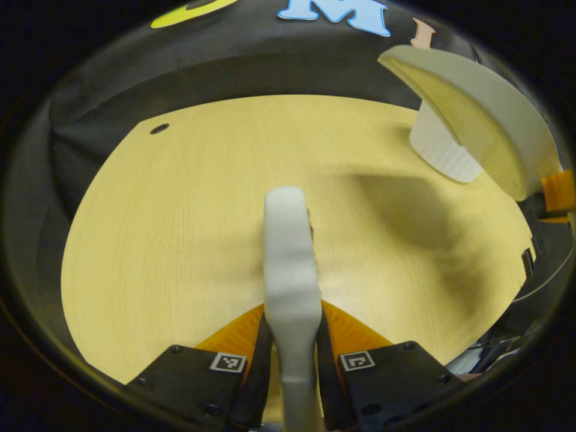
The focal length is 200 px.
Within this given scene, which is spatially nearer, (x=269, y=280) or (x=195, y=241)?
(x=269, y=280)

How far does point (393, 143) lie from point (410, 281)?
1.072 ft

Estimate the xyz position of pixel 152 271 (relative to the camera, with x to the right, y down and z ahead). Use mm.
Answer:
(-169, 77, 185)

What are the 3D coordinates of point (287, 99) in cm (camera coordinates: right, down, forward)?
(-0.4, -38.3, 46.3)

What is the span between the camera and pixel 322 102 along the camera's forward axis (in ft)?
1.50

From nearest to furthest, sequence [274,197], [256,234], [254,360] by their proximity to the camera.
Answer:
1. [254,360]
2. [274,197]
3. [256,234]

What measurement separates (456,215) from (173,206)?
18.04 inches

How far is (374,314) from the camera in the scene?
6.42 inches

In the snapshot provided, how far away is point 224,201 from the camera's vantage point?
9.74 inches

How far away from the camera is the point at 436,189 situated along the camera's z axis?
0.27 metres

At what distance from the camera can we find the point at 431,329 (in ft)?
0.46

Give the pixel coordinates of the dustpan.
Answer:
(477, 120)

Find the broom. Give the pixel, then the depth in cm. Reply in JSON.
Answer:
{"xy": [290, 258], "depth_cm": 12.8}

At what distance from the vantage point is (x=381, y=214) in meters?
0.24

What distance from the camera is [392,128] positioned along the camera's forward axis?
1.279 feet

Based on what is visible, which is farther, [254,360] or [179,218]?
[179,218]

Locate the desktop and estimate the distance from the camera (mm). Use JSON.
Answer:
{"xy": [177, 228], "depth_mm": 222}

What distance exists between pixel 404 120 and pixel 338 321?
0.61 meters

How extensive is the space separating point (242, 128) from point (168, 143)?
0.583 feet

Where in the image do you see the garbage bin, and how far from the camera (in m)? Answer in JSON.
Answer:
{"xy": [438, 153], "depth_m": 0.271}

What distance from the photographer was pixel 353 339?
0.08 m
